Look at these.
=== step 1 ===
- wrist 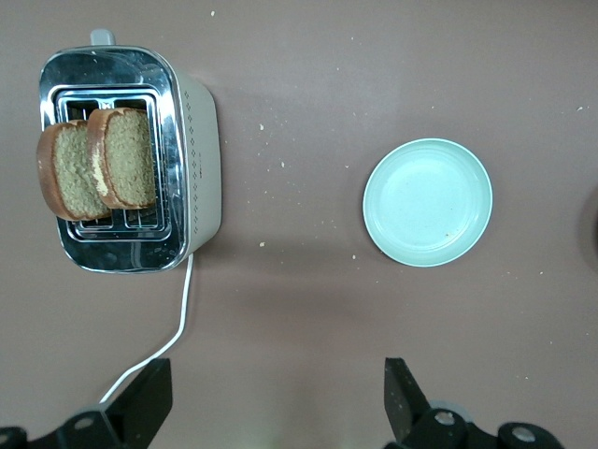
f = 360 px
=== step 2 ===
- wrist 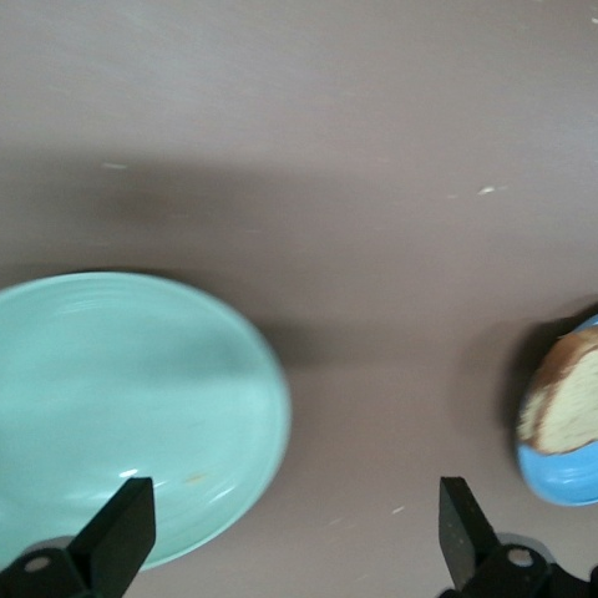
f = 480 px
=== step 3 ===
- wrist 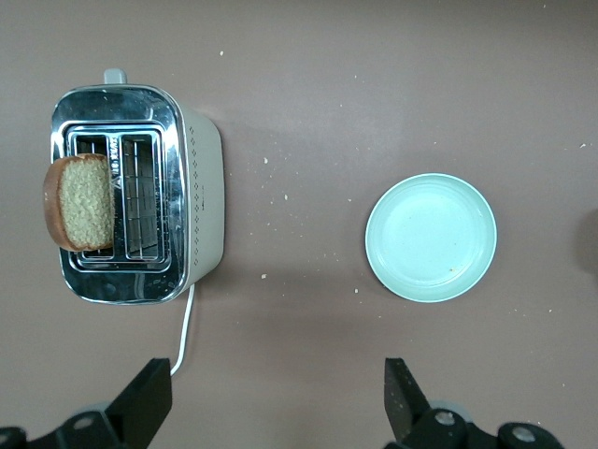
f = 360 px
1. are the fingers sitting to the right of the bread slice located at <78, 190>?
Yes.
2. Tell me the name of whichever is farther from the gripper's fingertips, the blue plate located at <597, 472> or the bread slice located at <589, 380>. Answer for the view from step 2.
The blue plate.
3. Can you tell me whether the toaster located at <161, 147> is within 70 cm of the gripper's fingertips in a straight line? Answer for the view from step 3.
Yes.
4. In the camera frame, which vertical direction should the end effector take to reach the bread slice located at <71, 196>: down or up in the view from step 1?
Up.
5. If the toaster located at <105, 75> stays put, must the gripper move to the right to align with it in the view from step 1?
No.
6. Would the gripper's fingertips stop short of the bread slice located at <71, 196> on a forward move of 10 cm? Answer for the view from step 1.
Yes.
